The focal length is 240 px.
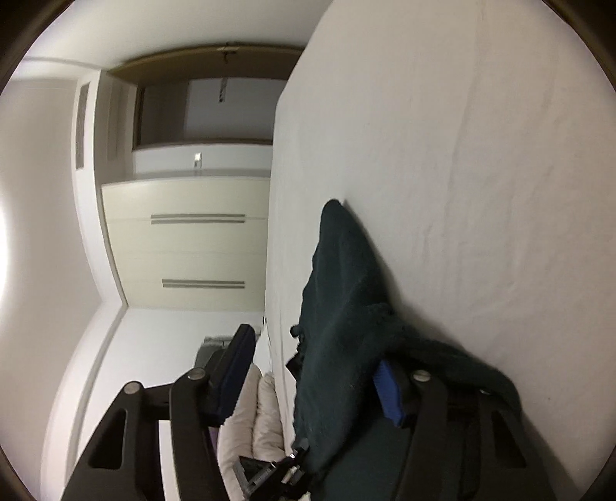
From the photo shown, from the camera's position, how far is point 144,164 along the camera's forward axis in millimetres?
2181

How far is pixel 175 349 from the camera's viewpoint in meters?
2.122

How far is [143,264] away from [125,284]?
46.0 cm

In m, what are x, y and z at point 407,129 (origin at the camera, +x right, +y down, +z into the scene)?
(0.050, -0.070, 0.098)

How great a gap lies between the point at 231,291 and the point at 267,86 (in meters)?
2.966

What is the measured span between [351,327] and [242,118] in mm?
3705

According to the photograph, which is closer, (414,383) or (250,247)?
(414,383)

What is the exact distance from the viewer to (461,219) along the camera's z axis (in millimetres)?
75

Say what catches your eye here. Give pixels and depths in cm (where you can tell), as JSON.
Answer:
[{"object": "doorway", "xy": [208, 108], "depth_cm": 273.9}, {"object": "sweater", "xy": [339, 308]}, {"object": "bed", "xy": [481, 174], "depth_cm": 6.1}, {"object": "cream wardrobe", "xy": [185, 251], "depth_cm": 230.9}]

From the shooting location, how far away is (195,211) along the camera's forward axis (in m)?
2.153

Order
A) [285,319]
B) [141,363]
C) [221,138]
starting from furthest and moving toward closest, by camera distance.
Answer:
[221,138], [141,363], [285,319]

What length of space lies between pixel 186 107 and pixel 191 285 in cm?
267.3

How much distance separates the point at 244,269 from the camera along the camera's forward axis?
2.558 metres

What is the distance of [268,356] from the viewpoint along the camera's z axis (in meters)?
1.385

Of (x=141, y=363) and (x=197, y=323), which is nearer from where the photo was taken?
(x=141, y=363)

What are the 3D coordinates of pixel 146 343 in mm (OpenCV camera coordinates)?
(-1804, 847, 2070)

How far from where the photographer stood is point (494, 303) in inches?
2.40

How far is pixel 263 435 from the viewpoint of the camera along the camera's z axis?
0.796 m
